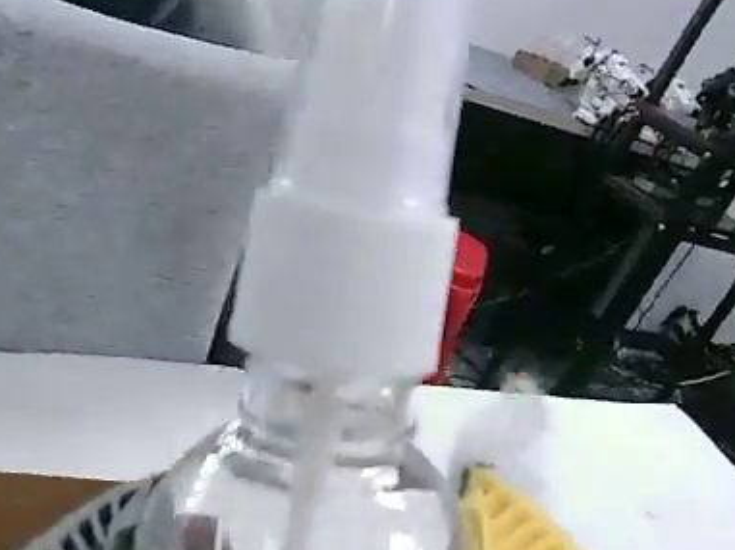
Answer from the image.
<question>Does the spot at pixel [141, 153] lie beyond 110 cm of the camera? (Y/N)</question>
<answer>N</answer>
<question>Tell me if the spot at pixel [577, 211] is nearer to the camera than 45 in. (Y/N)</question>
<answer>N</answer>
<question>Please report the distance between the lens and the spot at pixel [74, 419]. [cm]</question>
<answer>Approx. 45.4 cm</answer>
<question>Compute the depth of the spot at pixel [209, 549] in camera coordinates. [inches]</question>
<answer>Approx. 3.7 in</answer>
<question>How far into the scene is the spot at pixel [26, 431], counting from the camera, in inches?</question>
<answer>Approx. 17.0 in</answer>
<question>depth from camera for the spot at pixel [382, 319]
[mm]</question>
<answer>Approx. 90 mm</answer>
